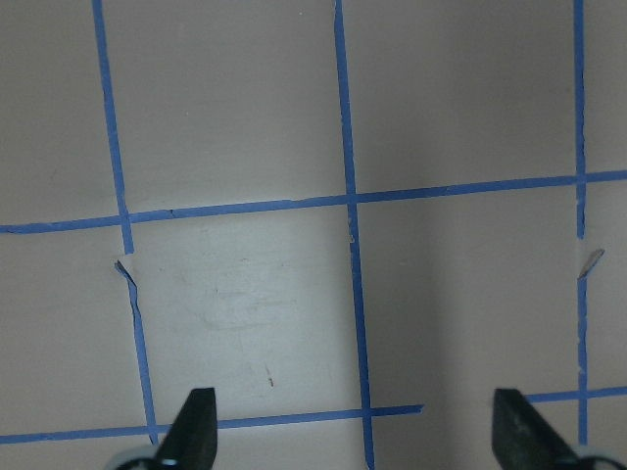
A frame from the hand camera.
Relative to the camera, the point at x=133, y=405 sits at a depth of 49.9 cm.
From the point at x=521, y=229 to the point at x=445, y=372 it is 17.5 cm.
The point at x=308, y=231 appears at a camera distance of 47.5 cm.
Looking through the camera, the point at x=521, y=229 is about 47.7 cm away.
The point at x=126, y=366 and the point at x=448, y=32 sit about 48.4 cm from each other.
In the real scene, the point at x=133, y=405 and the point at x=339, y=289 are separated by 26.2 cm, point to point.
